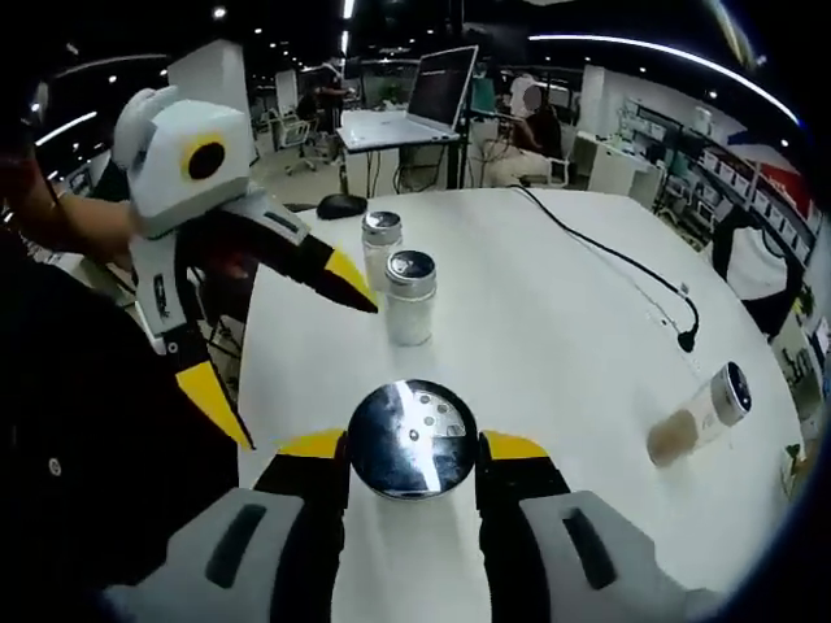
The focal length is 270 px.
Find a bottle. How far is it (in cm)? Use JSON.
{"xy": [382, 226], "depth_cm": 28.5}
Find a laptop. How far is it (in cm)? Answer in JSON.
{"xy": [429, 122], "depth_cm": 62.1}
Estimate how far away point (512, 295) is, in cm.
34.0
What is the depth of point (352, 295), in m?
0.182
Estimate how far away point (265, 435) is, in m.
0.208
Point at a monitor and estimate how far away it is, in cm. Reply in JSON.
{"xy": [443, 78], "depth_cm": 51.8}
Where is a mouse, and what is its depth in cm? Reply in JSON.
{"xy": [335, 207], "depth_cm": 48.0}
